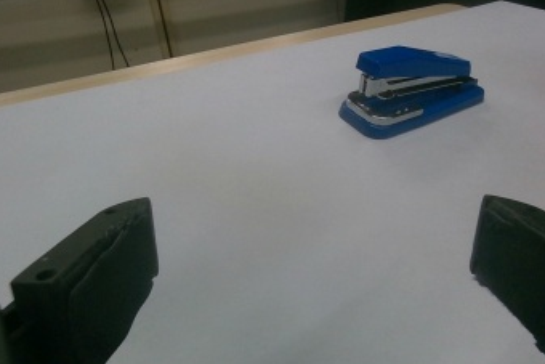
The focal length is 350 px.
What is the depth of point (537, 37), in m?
0.44
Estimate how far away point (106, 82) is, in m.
0.42
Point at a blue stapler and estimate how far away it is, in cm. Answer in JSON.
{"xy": [419, 87], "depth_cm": 29.0}
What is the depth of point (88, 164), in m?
0.26
